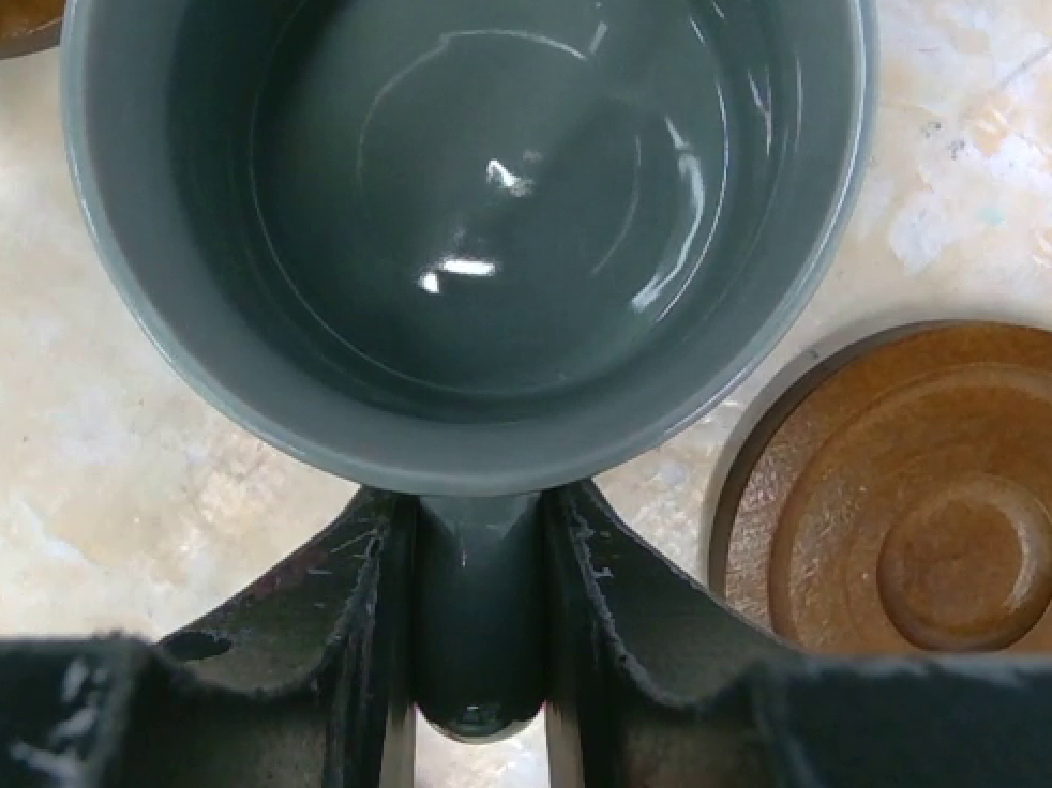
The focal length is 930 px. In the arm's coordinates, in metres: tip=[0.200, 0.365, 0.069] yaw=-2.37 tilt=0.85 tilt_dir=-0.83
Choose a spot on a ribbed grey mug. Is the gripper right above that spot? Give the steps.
Ribbed grey mug: at (470, 54)
Spot straight below the gripper: (488, 461)
Gap right in the picture ≈ -0.003 m
Gap up in the picture ≈ 0.060 m
Picture right, in the arm's axes = (cos(yaw), sin(yaw)) = (cos(-2.37), sin(-2.37)) = (-0.717, -0.697)
Picture up, in the arm's axes = (-sin(yaw), cos(yaw)) = (0.697, -0.717)
Move = gap right × picture right + gap up × picture up = -0.003 × (-0.717, -0.697) + 0.060 × (0.697, -0.717) = (0.044, -0.041) m
New position = tip + move = (0.200, 0.365) + (0.044, -0.041) = (0.244, 0.324) m
Distance to move = √(0.044² + (-0.041)²) = 0.060 m
Lined up (within 0.02 m)? 0.060 ≥ 0.02, so no
